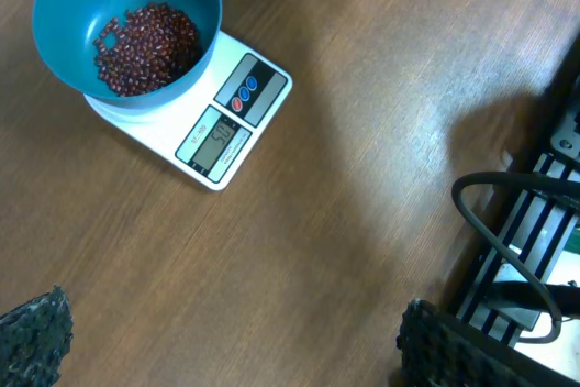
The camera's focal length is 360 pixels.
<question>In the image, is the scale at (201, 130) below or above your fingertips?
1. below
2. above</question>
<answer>2</answer>
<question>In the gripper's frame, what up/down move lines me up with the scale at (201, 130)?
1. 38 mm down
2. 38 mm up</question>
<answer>1</answer>
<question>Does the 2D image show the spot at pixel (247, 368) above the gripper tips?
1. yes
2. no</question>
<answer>2</answer>
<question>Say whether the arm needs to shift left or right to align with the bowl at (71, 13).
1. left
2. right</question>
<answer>1</answer>
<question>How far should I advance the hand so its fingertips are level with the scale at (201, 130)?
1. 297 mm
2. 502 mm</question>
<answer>1</answer>
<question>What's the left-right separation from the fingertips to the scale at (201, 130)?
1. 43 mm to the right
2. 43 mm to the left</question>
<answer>2</answer>
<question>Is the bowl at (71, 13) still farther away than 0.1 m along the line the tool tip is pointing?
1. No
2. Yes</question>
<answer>2</answer>
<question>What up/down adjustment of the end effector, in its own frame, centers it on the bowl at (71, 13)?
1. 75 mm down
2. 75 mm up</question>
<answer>2</answer>
